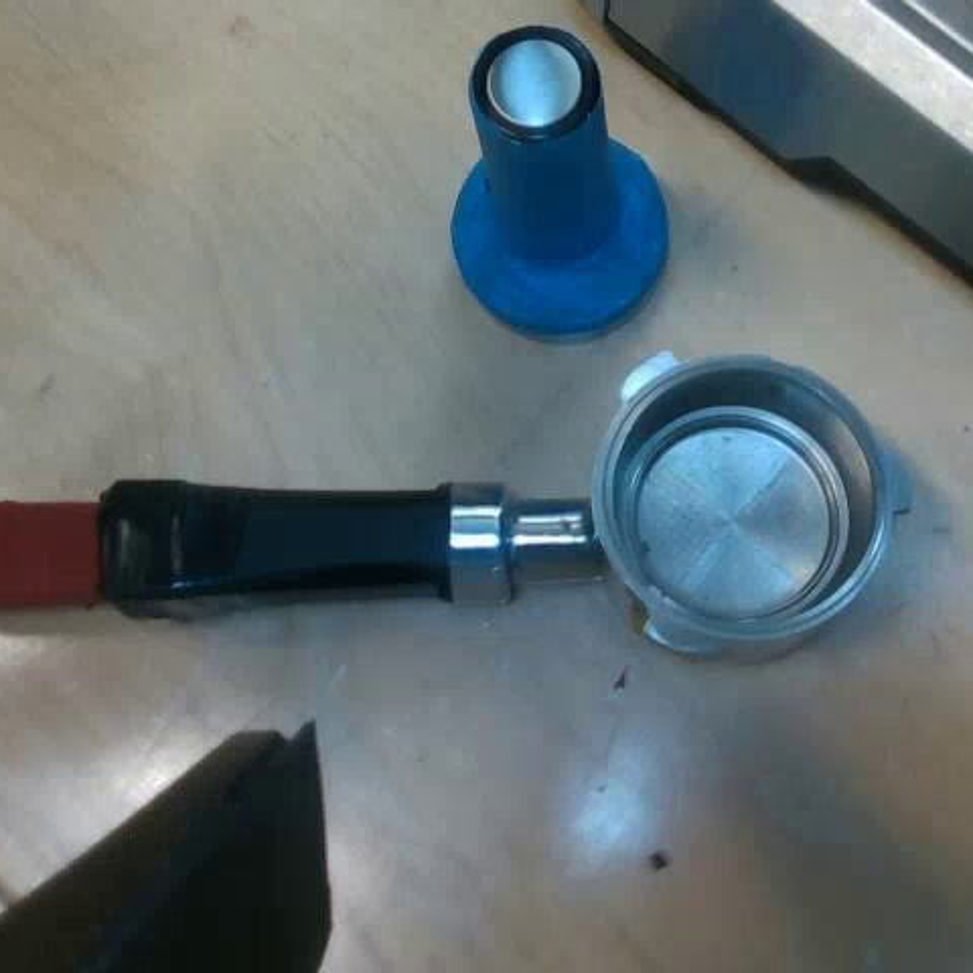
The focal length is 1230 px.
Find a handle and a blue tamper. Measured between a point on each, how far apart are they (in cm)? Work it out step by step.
Handle: at (183, 546), depth ≈ 25.5 cm
Blue tamper: at (562, 217), depth ≈ 26.1 cm
Gap in the image plane ≈ 10.3 cm
Depth gap = 26.1 - 25.5 = 0.6 cm
Total distance = √(gap in the image plane² + depth gap²) = √(10.3² + 0.6²) = 10.3 cm
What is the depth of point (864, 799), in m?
0.27
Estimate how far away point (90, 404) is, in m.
0.29
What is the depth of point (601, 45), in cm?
31.5
